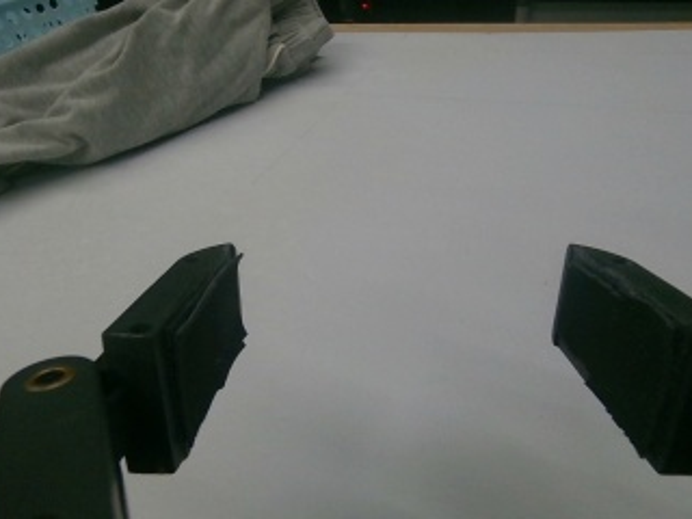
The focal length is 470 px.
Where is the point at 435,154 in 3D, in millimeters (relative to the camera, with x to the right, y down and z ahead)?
(53, -62, 278)

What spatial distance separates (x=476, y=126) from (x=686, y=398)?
25.6 centimetres

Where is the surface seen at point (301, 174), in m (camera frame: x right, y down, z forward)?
(-0.026, -0.051, 0.281)

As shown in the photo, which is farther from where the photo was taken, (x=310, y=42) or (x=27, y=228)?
(x=310, y=42)

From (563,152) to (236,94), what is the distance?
0.780 feet

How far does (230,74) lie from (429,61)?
168 millimetres

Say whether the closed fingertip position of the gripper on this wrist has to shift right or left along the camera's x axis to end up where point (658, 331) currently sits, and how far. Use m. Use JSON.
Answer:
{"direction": "right", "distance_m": 0.035}

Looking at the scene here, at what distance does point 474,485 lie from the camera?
0.440 ft

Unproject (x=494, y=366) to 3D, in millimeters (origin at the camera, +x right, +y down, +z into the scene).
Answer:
(52, 37, 163)

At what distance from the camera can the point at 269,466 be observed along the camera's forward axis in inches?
5.80

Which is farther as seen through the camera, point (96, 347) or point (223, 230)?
point (223, 230)

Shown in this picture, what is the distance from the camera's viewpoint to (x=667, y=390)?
0.224 feet

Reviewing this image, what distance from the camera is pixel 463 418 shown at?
0.492 feet

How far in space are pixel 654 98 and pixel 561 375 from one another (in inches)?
9.27

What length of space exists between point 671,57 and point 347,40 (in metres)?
0.285

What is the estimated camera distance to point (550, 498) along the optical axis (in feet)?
0.421

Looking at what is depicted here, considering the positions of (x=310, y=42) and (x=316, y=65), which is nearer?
(x=310, y=42)

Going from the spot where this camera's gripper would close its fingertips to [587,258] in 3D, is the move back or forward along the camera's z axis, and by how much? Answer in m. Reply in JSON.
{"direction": "back", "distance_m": 0.025}

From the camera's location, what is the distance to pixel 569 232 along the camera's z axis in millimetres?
210

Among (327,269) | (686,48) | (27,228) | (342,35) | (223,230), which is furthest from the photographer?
(342,35)

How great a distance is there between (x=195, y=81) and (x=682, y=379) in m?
0.341

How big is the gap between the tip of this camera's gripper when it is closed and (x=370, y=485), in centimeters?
6.6

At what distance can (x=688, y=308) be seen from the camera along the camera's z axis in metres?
0.070

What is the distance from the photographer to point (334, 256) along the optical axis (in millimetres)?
219

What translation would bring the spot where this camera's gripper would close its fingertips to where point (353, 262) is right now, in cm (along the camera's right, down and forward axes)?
(-0.9, -0.5, 10.2)

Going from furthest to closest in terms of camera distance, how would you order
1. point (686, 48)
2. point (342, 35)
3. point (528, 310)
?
point (342, 35) → point (686, 48) → point (528, 310)

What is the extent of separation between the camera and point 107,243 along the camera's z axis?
0.253 metres
